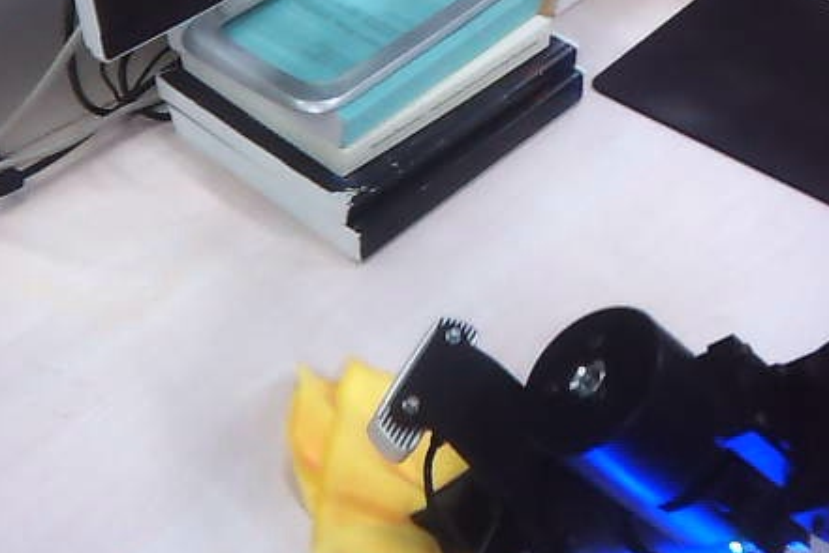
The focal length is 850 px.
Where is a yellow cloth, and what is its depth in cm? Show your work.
Location: (363, 497)
Endpoints: (312, 517), (422, 484)
Size in the image = √((422 − 312)² + (517 − 484)²) = 115 px
True size ≈ 6.4 cm
Depth = focal length × true size / size in the image = 850 × 6.4 / 115 = 47.3 cm
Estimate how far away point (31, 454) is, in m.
0.51
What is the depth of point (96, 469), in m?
0.50
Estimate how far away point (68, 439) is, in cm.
51.4
